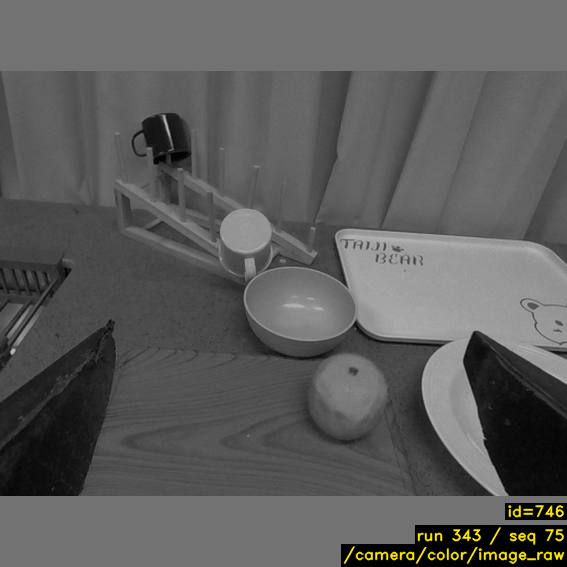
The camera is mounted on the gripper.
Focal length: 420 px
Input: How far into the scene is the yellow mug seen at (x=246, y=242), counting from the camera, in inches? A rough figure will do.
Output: around 21 inches
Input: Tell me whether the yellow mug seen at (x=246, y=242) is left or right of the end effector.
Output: left
